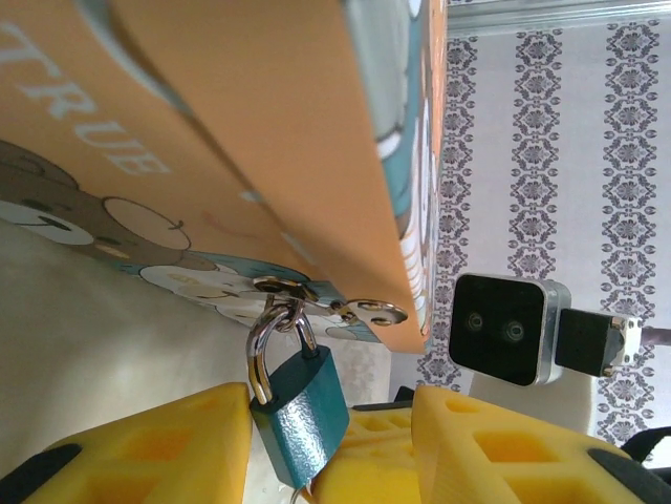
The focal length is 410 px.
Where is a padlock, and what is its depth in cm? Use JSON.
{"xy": [299, 408], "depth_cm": 9.3}
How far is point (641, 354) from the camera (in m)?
0.600
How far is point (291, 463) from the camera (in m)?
0.093
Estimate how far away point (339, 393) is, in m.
0.107
